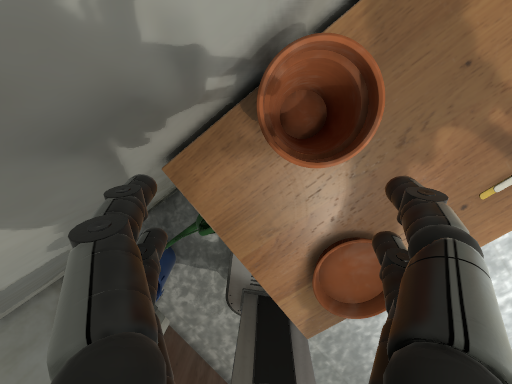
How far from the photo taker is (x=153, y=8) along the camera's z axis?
0.100 m

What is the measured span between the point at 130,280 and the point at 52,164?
0.156 metres

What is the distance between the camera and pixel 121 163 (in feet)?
0.820

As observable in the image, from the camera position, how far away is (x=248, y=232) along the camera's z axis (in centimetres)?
37.3

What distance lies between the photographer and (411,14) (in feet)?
0.929

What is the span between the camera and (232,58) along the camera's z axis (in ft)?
0.678

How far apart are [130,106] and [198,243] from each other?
122.8cm

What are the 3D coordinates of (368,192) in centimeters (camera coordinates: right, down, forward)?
(17.8, 0.1, 34.5)

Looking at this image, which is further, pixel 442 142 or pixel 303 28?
pixel 442 142

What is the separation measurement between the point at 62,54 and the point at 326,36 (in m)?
0.197

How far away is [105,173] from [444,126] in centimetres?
45.1

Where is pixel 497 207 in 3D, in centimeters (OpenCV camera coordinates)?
(37.6, 2.4, 34.0)

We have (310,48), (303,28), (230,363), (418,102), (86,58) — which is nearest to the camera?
(86,58)

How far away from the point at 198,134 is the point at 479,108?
0.426 metres

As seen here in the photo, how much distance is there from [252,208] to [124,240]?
0.294 m

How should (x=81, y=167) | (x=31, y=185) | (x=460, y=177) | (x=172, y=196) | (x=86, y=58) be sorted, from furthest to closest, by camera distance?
(x=172, y=196), (x=460, y=177), (x=81, y=167), (x=31, y=185), (x=86, y=58)

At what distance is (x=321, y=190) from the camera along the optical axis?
0.348 metres

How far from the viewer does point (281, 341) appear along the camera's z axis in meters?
0.829

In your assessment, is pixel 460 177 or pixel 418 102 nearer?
pixel 418 102

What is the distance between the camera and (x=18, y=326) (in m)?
0.878

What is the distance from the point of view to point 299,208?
0.358 metres

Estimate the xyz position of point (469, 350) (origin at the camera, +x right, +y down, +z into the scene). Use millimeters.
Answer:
(36, 27, 37)

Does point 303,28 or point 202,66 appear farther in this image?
point 303,28
